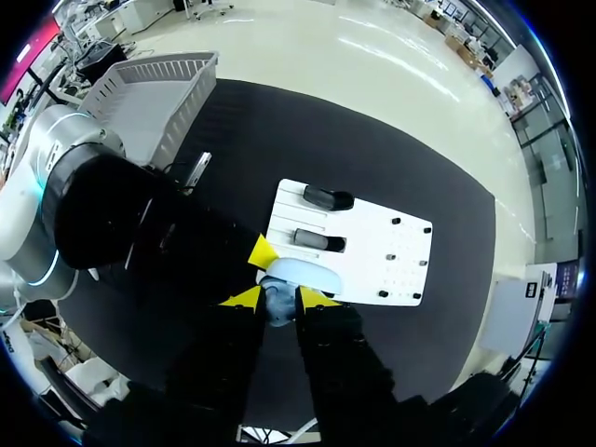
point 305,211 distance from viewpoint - 0.28 meters.
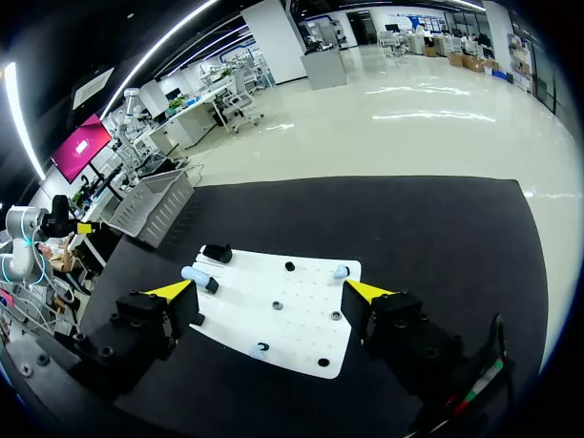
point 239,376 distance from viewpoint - 0.20 meters.
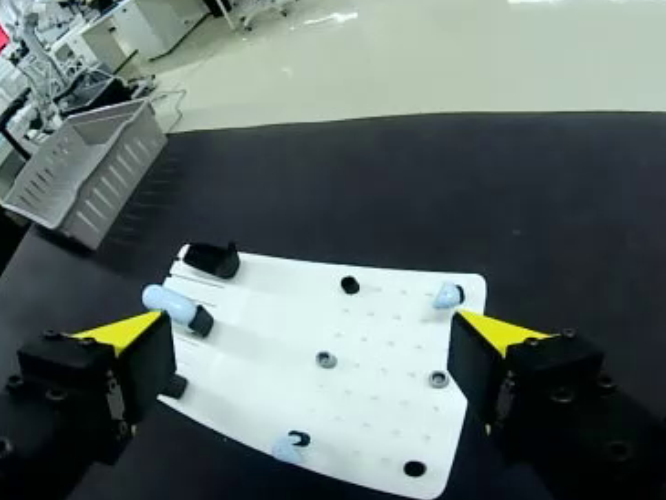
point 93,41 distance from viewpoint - 3.23 meters.
